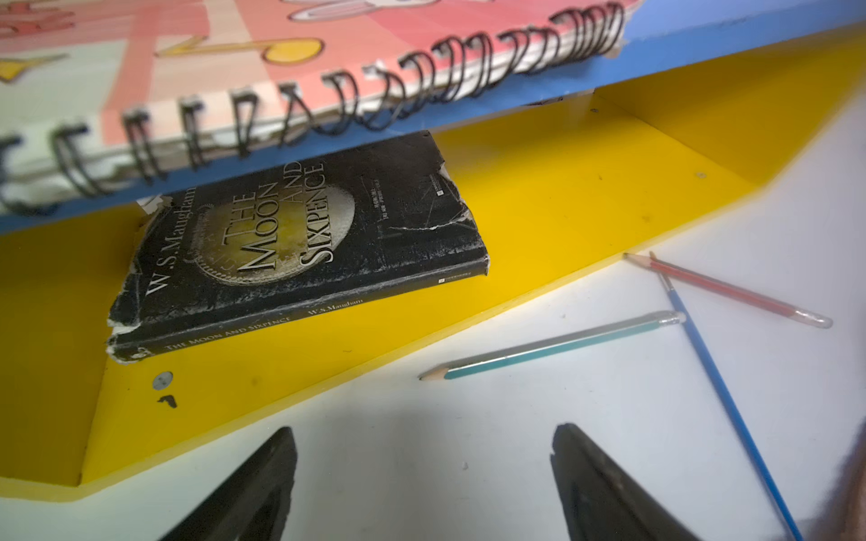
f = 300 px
Pointing the fingers straight at the pink notebook calls for a shift of 0.054 metres left and 0.091 metres up.
The thin blue stick lies roughly 0.190 metres from the fingertips.
To line the gripper up with the red pencil, it needs to move 0.196 metres right.
The forward offset of the red pencil from the gripper's fingertips along the tool axis is 0.115 metres.
